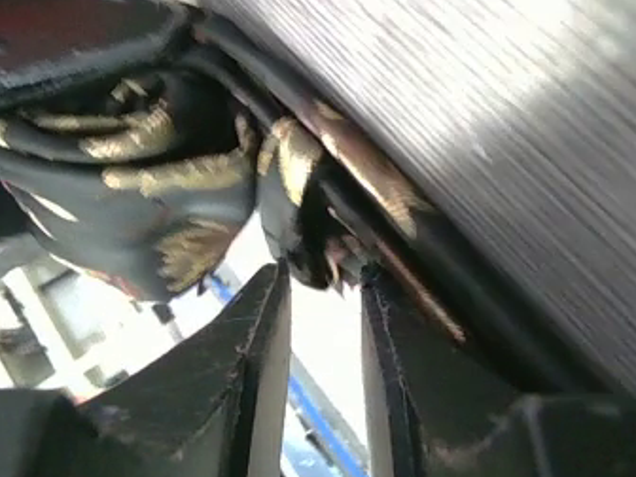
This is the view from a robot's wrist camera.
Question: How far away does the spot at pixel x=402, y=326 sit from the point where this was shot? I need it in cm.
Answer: The spot at pixel x=402, y=326 sits about 10.8 cm away.

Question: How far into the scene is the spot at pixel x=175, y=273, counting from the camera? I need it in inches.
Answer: 6.6 in, roughly.

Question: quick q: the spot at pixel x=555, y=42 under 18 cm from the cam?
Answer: Yes.

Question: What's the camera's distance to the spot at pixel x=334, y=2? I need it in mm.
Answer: It's about 107 mm away.

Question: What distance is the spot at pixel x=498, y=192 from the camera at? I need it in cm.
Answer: Somewhere near 9.9 cm.

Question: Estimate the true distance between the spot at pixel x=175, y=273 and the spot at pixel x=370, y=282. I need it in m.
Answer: approx 0.054 m

